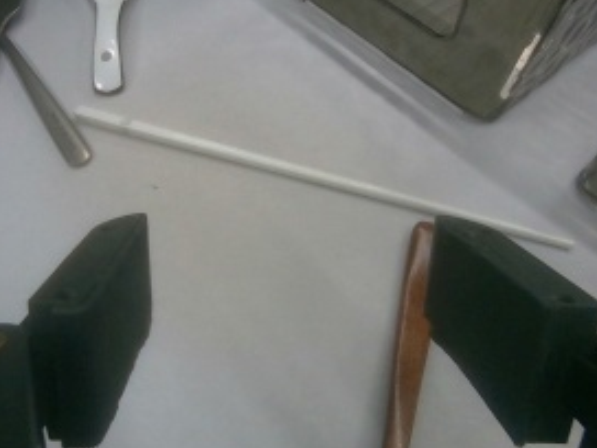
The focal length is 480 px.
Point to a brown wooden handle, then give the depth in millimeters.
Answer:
(411,345), 190 millimeters

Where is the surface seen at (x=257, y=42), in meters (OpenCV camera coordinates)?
(-0.024, -0.107, 0.277)

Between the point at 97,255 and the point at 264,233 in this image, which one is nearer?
the point at 97,255

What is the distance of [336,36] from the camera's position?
28.1 centimetres

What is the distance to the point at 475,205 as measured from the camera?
0.228 meters

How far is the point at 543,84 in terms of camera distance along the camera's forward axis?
0.874 ft

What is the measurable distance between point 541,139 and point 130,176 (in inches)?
8.02

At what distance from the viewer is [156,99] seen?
0.254 meters

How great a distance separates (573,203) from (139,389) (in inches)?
8.14

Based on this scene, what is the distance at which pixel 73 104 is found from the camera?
25.0cm

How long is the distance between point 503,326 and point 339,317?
121mm

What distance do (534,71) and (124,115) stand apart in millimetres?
204

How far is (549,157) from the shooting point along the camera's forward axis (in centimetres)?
24.4

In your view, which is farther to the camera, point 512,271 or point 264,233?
point 264,233

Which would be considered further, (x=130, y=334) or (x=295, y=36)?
(x=295, y=36)

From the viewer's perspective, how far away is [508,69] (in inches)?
8.71

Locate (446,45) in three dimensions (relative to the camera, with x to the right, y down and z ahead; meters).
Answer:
(0.070, -0.086, 0.235)

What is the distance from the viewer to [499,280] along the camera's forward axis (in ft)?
0.270
